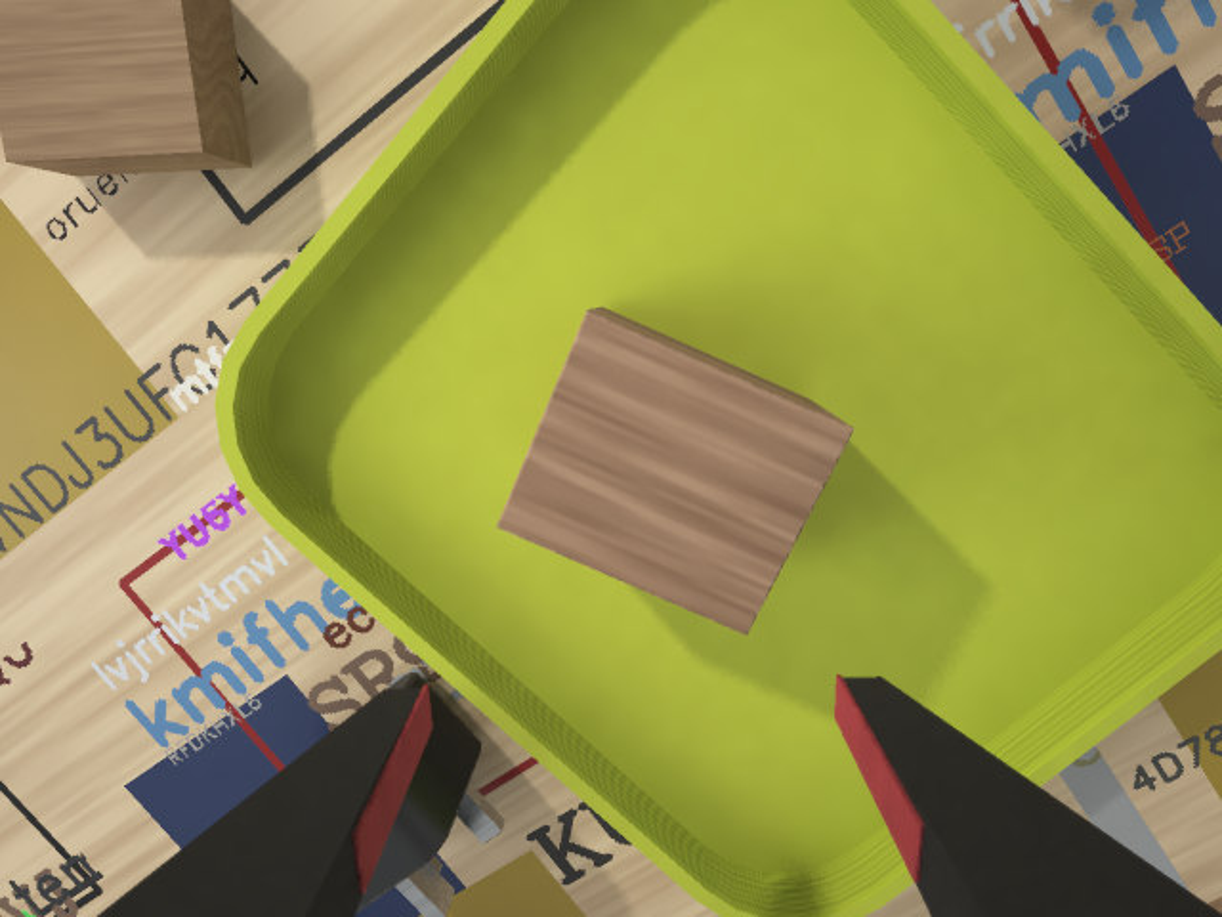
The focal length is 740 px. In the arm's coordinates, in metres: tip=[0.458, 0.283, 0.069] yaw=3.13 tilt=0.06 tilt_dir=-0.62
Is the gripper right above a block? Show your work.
Block: at (673, 470)
Going straight down, the gripper lands at: (640, 547)
Gap right in the picture ≈ 0.007 m
Gap up in the picture ≈ 0.029 m
Picture right, in the arm's axes = (cos(yaw), sin(yaw)) = (cos(3.13), sin(3.13)) = (-1.000, 0.012)
Picture up, in the arm's axes = (-sin(yaw), cos(yaw)) = (-0.012, -1.000)
Move = gap right · picture right + gap up · picture up = 0.007 · (-1.000, 0.012) + 0.029 · (-0.012, -1.000) = (-0.007, -0.029) m
New position = tip + move = (0.458, 0.283) + (-0.007, -0.029) = (0.451, 0.254) m
Distance to move = √((-0.007)² + (-0.029)²) = 0.030 m
Lined up (within 0.02 m)? 0.030 ≥ 0.02, so no
